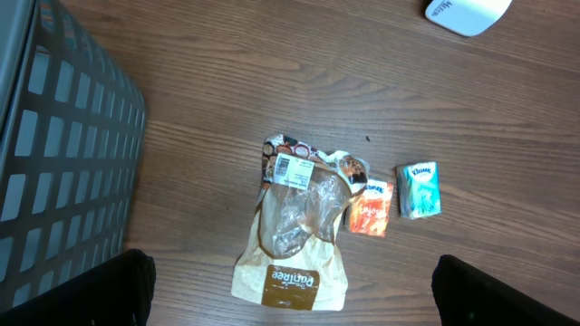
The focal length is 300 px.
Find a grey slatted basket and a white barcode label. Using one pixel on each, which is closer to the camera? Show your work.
Grey slatted basket: pixel (73, 112), depth ≈ 20.9 cm
White barcode label: pixel (293, 170), depth ≈ 37.8 cm
Comparison: 20.9 < 37.8
Closer: grey slatted basket
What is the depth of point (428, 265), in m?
0.426
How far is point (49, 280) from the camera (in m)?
0.212
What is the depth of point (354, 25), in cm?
41.9
